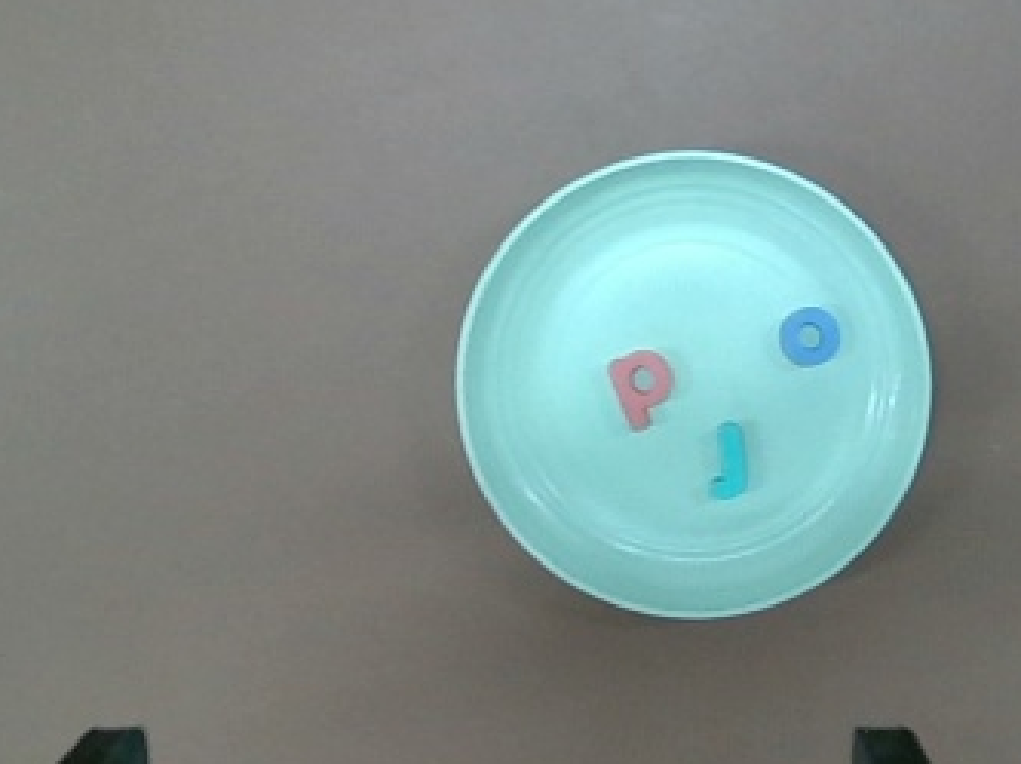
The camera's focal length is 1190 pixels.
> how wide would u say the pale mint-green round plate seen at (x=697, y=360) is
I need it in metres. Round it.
Around 0.19 metres across.
